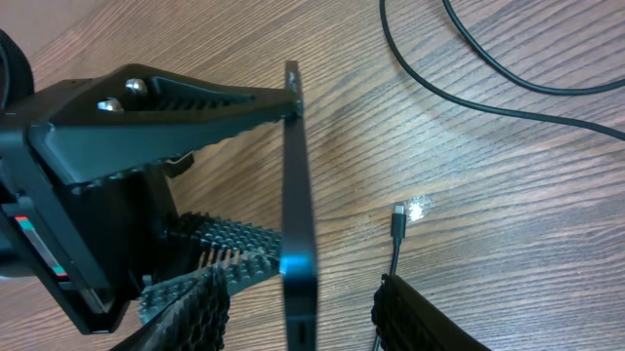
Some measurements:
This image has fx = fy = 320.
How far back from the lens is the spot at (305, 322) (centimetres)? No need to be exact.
about 7 centimetres
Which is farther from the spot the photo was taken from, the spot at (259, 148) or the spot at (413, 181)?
the spot at (259, 148)
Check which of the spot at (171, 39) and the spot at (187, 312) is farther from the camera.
the spot at (171, 39)
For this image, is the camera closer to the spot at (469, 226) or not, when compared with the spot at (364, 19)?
yep
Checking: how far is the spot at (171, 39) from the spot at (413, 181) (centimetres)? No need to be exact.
about 33 centimetres
